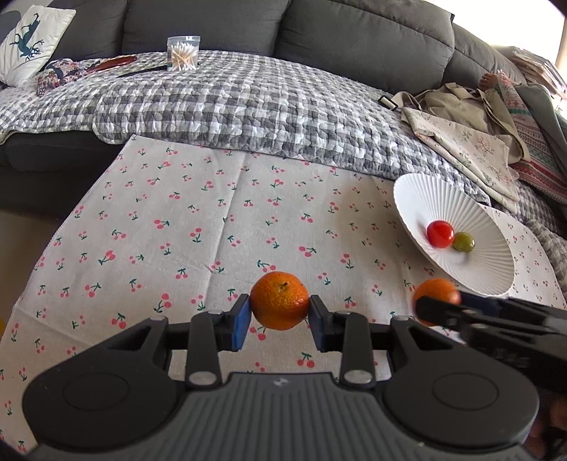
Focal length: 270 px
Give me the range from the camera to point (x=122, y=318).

It's 18.2 cm away.

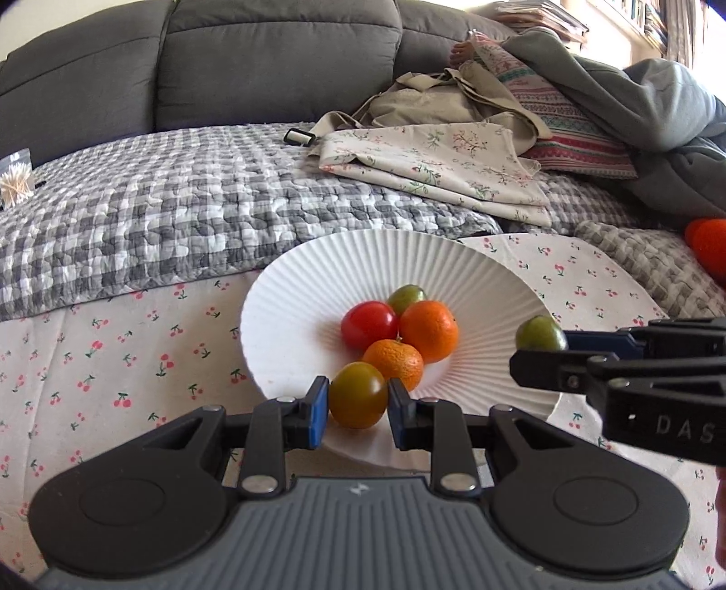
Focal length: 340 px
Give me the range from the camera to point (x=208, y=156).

It's 39.0 cm away.

